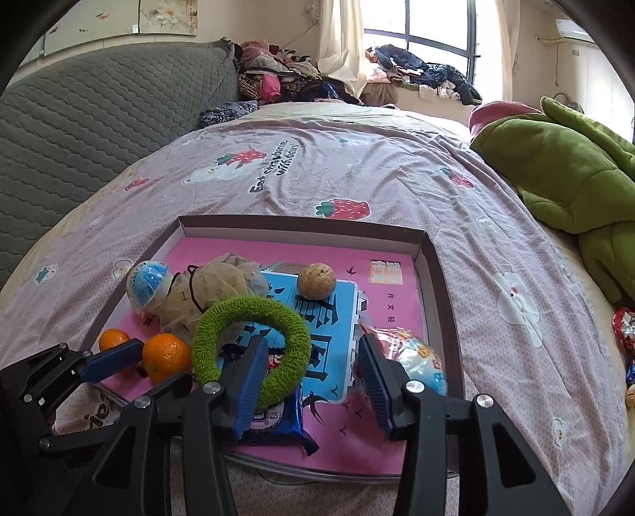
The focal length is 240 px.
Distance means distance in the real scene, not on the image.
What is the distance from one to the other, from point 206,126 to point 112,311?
3.762ft

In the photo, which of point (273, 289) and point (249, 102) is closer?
point (273, 289)

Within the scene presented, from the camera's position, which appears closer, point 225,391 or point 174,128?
point 225,391

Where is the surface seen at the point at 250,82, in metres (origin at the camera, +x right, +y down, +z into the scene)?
(-0.448, -1.346, 1.234)

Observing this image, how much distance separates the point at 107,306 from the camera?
0.173 meters

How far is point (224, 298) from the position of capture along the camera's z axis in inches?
6.29

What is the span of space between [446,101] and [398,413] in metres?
2.855

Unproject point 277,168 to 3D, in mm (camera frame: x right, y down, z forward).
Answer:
(-68, -199, 408)

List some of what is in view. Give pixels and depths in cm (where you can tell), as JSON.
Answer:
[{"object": "blue snack packet", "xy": [274, 421], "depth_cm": 11.6}, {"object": "walnut", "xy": [316, 281], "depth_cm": 19.5}, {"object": "shallow cardboard tray", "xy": [433, 262], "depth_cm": 20.9}, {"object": "bed", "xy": [318, 171], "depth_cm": 39.9}, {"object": "fuzzy green ring", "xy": [295, 342]}, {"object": "red-and-blue wrapped snack", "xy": [413, 363], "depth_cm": 11.7}]

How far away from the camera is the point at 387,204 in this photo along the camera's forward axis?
1.066ft

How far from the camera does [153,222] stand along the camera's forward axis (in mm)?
311

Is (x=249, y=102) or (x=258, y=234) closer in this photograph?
(x=258, y=234)

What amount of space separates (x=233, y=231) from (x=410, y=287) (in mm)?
202

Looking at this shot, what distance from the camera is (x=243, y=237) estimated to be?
0.272 m

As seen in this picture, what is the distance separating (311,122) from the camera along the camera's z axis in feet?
2.101

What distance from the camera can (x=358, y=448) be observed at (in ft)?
0.401

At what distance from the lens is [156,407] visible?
64 millimetres

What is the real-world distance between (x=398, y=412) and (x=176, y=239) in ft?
0.995
